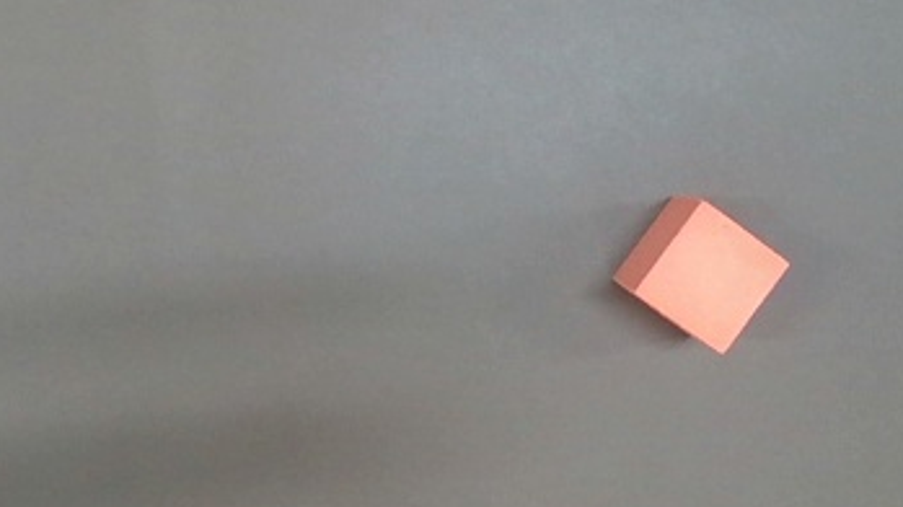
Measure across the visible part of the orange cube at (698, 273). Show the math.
Physical span ≈ 6.3 cm
Opposite edges: (665, 319), (736, 223)
Apparent span = sqrt((736 - 665)^2 + (319 - 223)^2) = 119 px
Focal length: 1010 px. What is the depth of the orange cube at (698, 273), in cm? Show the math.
Depth = focal length * physical span / apparent span = 1010 * 6.3 / 119 = 53.5 cm
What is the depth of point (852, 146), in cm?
58.2
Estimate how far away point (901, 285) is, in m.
0.589
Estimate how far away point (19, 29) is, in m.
0.587
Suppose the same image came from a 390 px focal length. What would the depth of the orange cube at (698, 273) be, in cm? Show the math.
Depth = focal length * physical span / apparent span = 390 * 6.3 / 119 = 20.6 cm
